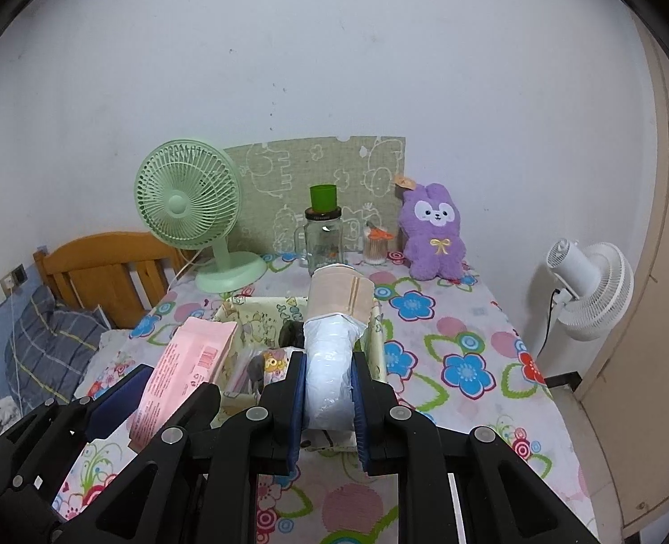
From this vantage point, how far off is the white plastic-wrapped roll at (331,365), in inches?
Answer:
4.0 in.
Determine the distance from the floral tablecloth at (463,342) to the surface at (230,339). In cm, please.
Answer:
35.5 cm.
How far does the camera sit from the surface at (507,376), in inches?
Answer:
12.2 in.
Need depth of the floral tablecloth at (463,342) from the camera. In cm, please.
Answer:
37.9 cm.
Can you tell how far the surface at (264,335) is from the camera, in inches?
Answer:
13.9 in.
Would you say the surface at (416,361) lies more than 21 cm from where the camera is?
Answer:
Yes.
